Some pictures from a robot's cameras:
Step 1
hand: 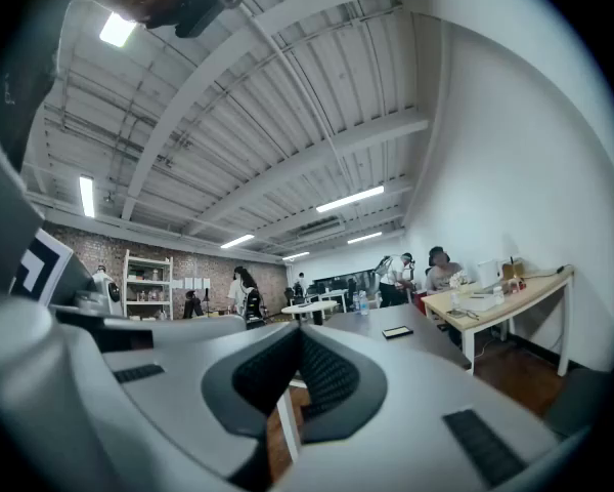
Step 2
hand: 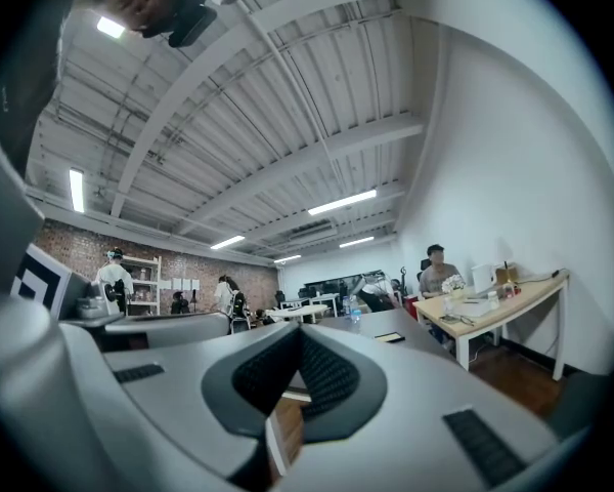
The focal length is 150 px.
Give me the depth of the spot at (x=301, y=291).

~19 ft

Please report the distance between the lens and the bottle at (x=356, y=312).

~4 ft

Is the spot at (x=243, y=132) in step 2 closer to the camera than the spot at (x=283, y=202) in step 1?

yes

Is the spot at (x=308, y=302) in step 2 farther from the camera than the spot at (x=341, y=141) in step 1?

yes

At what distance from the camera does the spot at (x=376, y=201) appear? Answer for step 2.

~11 ft

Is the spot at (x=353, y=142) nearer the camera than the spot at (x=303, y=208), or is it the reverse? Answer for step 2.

the spot at (x=353, y=142)

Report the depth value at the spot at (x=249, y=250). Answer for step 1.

~18 ft

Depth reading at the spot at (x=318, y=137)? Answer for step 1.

~7 ft

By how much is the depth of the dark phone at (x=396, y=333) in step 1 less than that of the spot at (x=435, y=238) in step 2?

6 ft

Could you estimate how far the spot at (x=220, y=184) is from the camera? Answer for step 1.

~8 ft

